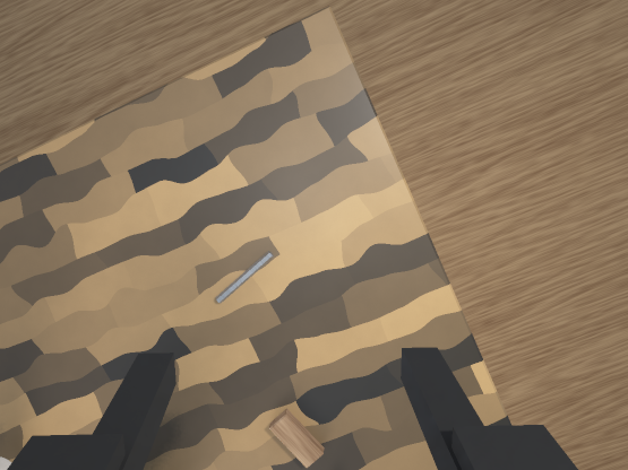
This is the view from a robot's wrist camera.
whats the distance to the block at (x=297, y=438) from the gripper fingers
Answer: Approx. 31.0 centimeters.
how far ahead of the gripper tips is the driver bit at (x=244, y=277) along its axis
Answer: Approx. 25.3 centimeters.
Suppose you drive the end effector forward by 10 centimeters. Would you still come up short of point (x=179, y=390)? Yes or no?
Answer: Yes.
